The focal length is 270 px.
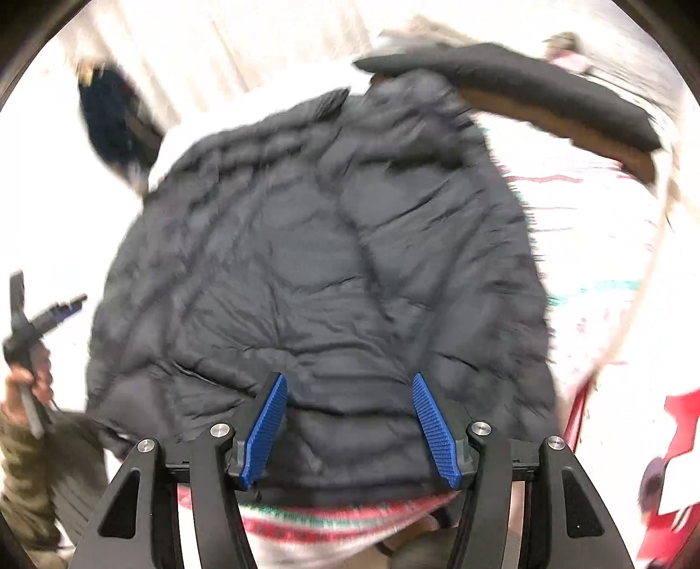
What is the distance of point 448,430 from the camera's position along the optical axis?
0.073 meters

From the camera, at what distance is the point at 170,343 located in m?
0.168

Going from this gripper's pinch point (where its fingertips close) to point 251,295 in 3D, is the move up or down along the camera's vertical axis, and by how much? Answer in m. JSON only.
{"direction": "up", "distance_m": 0.044}

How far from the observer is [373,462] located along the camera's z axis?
0.379 ft

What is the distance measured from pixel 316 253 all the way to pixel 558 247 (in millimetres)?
196

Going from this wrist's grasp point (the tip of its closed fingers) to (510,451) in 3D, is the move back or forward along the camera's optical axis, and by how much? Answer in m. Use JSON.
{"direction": "back", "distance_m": 0.070}

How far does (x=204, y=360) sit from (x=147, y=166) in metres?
2.444

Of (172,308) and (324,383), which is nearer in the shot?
(324,383)

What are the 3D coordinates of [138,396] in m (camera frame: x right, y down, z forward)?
(-0.159, 0.067, 0.147)

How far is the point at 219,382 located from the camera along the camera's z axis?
0.146 metres

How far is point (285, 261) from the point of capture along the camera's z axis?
0.605ft

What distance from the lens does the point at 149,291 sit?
0.666 feet

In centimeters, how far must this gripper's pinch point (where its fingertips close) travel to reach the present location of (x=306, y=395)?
2.6

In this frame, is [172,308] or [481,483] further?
[172,308]

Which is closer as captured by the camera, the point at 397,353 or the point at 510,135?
the point at 397,353

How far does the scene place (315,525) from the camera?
0.121 meters

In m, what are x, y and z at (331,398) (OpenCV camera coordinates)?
(-0.010, 0.045, 0.129)

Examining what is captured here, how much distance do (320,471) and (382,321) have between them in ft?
0.283

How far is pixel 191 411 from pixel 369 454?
0.112 m

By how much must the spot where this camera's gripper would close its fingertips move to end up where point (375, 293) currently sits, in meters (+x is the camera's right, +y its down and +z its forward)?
(0.013, -0.044, 0.026)

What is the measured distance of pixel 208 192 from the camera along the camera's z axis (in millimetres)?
275

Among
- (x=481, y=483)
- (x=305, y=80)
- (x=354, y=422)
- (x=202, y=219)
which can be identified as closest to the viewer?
(x=481, y=483)

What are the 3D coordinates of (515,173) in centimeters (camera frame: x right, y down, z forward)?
(18.0, -14.6, 23.2)

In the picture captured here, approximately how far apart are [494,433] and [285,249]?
174 millimetres

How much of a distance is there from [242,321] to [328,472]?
105mm

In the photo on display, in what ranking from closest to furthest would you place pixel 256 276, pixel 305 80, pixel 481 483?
pixel 481 483
pixel 256 276
pixel 305 80

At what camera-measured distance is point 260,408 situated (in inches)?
3.29
